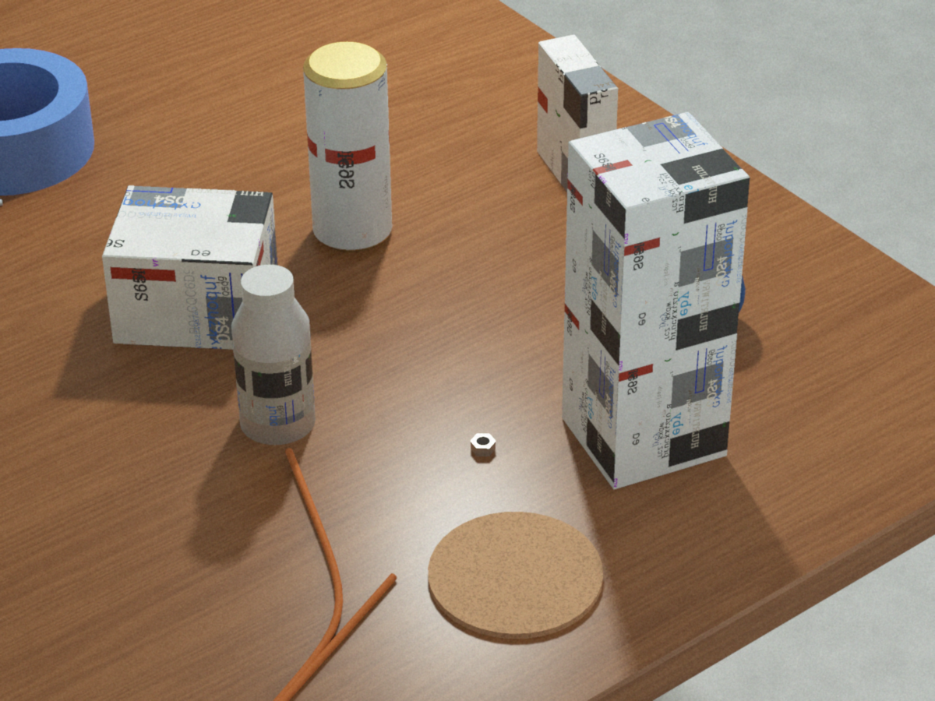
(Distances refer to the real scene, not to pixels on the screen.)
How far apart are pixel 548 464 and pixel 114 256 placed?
0.969 ft

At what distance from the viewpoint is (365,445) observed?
1.382 metres

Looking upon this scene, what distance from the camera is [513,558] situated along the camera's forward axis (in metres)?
1.298

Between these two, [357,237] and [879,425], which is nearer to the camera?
[879,425]

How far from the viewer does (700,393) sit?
1330mm

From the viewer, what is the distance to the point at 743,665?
215.6 cm

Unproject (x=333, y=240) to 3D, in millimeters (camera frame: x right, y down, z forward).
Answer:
(-89, -73, 1527)

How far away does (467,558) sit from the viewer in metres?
1.299

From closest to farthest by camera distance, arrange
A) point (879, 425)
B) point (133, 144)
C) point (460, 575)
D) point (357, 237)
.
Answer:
1. point (460, 575)
2. point (879, 425)
3. point (357, 237)
4. point (133, 144)

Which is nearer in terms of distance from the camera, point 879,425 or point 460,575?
point 460,575

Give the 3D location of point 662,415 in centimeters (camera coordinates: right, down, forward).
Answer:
(11.2, 3.7, 132.8)

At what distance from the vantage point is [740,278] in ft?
4.229

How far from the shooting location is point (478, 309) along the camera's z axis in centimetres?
148.5

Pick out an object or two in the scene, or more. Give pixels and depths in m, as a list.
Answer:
- can (348, 146): 1.478 m
- box (651, 296): 1.269 m

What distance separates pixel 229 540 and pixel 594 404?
8.81 inches

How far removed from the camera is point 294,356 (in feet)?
4.418

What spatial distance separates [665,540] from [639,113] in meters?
0.447

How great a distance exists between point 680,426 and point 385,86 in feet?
1.001
